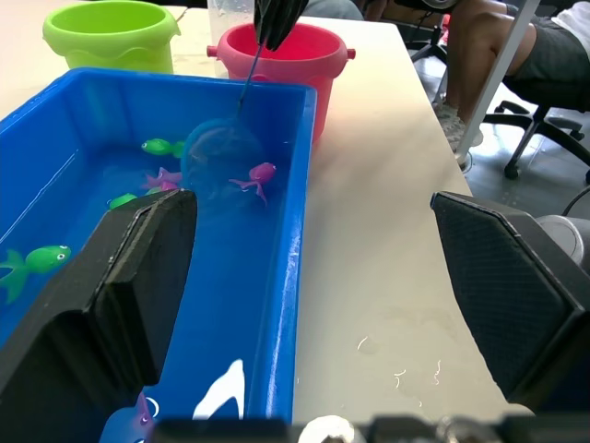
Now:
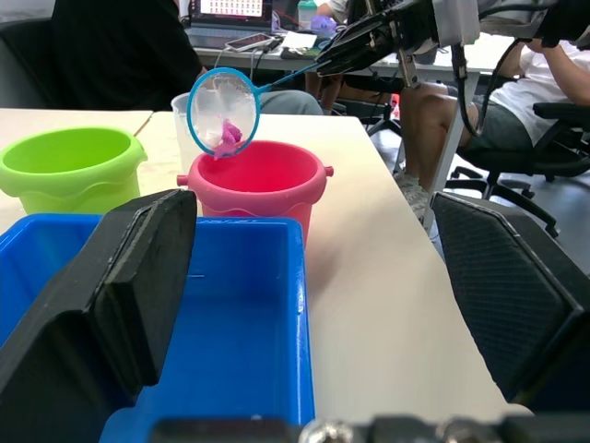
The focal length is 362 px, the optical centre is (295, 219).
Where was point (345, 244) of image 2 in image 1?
[362, 133]
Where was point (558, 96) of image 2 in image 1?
out of view
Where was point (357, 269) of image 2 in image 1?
[370, 154]
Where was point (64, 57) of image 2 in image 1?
out of view
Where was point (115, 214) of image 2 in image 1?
on the gripper
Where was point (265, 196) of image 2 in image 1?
[286, 63]
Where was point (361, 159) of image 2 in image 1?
[393, 63]
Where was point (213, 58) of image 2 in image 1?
out of view
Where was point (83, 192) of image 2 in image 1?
[122, 56]
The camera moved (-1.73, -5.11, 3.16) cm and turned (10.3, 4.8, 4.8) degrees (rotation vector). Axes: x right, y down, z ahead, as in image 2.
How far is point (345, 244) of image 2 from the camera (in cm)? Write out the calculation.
Match in image 1: (362, 133)
Lens distortion: small
Corrected for the turn = (362, 133) rotated by (-10.3, -4.8, -4.8) degrees = (325, 196)
Disparity in y = 196 − 244 = -48 px
Pixels from centre = 196 − 219 = -23 px
Depth = (focal length × move down − pixels from centre × move ahead) / disparity = (362 × (-5.11) − (-23) × 3.16) / (-48) = (-1849.82 − (-72.68)) / (-48) = -1777.14 / (-48) = 37.0 cm
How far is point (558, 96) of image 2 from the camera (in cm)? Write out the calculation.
Match in image 1: out of view, so can't triangulate
Depth by eye ≈ 123.1 cm
